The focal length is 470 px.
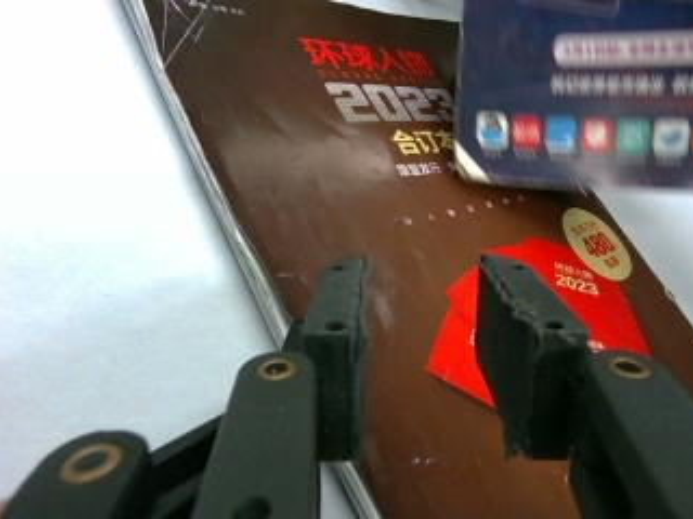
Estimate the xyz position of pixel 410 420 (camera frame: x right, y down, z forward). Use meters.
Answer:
(0.018, 0.046, 0.132)

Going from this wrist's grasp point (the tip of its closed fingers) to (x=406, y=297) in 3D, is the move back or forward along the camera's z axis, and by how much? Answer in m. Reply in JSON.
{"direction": "forward", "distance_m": 0.045}

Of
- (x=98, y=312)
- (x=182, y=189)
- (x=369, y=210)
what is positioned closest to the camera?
(x=98, y=312)

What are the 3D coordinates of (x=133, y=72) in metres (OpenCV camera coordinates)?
(-0.072, -0.063, 0.164)

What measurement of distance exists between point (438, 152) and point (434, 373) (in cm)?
10.8

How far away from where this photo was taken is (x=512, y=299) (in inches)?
3.26

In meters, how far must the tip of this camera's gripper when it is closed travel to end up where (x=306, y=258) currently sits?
0.047

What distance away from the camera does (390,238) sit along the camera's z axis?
16.9 cm

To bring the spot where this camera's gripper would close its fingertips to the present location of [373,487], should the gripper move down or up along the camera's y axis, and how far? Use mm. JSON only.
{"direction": "down", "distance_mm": 49}

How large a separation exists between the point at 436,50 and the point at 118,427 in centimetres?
24.5

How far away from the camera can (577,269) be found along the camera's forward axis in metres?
0.209

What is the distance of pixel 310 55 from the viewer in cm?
20.7

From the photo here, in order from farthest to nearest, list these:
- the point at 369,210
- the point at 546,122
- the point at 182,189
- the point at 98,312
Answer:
the point at 546,122
the point at 369,210
the point at 182,189
the point at 98,312

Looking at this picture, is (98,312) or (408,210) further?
(408,210)

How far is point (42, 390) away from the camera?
10.5cm

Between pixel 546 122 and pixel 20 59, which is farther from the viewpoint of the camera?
pixel 546 122

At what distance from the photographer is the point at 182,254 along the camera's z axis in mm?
136

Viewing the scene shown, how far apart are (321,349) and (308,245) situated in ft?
0.262

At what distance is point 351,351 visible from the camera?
73 mm

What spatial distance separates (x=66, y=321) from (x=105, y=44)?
0.103 m

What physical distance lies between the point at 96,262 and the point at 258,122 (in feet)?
0.246

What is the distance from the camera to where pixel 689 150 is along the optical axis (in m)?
0.175

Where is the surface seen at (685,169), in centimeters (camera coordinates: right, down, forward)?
(13.7, -3.6, 17.8)

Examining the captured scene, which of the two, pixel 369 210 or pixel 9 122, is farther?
pixel 369 210

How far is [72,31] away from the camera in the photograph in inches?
6.42

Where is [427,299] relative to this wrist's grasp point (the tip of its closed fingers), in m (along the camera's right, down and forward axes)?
(0.009, 0.006, 0.049)
